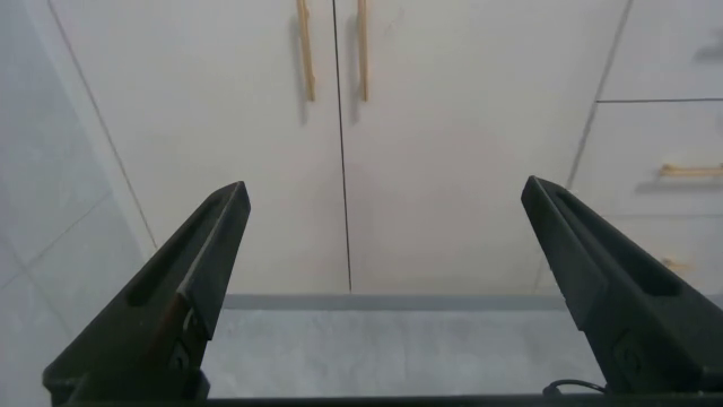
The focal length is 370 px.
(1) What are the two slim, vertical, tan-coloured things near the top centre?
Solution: They are handles on a pair of white cupboard doors.
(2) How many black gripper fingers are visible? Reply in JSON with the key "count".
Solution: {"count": 2}
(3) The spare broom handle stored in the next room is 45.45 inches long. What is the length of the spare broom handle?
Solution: 45.45 inches
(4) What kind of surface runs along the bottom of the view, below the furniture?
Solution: A grey floor
(5) What's the camera depth reading for the grey floor at (384, 351)? I need it in cm.
Solution: 86.4 cm.
